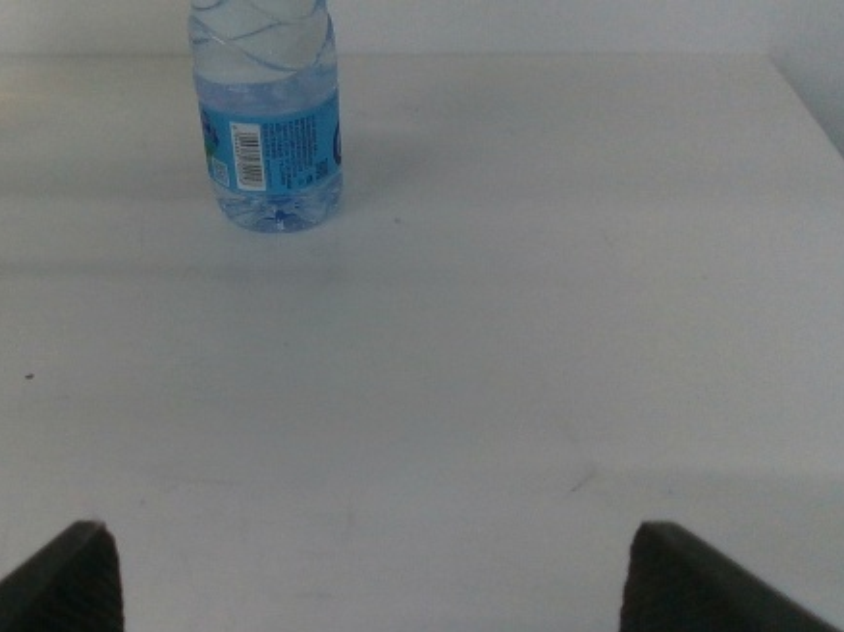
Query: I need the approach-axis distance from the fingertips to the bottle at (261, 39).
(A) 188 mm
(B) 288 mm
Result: (B)
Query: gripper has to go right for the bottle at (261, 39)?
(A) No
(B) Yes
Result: (A)
